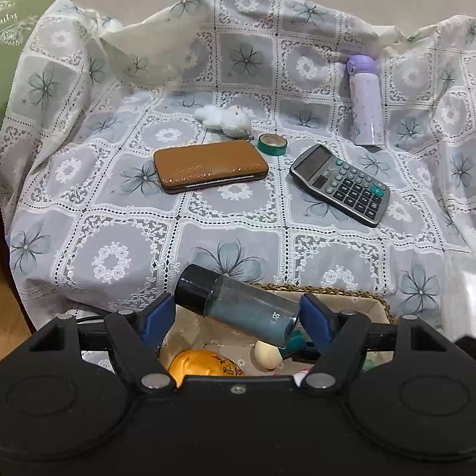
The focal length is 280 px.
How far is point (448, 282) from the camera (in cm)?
28.3
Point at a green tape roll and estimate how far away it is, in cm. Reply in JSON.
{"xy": [270, 143], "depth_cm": 41.7}
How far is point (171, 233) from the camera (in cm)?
28.4
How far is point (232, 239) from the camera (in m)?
0.286
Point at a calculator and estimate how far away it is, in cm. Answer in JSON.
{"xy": [345, 187], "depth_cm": 36.3}
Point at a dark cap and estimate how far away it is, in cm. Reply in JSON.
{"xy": [196, 280], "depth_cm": 14.1}
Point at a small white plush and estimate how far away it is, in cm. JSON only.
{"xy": [233, 121], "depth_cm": 42.1}
